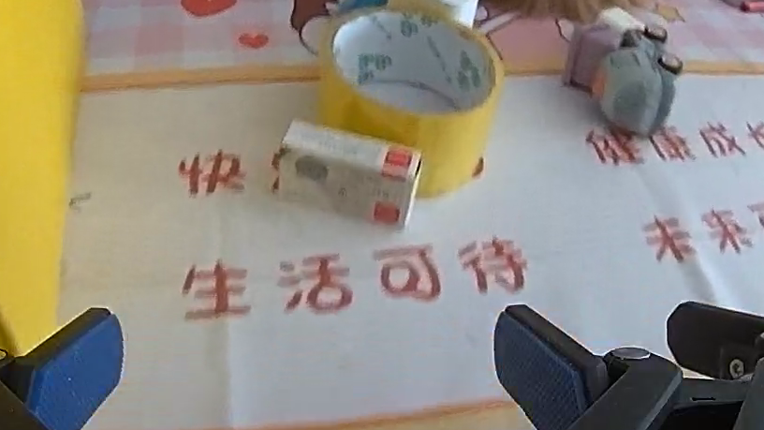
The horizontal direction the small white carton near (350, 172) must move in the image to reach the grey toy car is right.
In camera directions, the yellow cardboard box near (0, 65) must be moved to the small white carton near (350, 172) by 0.104 meters to the right, 0.033 meters down and 0.084 meters forward.
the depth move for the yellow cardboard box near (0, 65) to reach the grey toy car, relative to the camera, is farther
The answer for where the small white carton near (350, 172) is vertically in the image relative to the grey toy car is down.
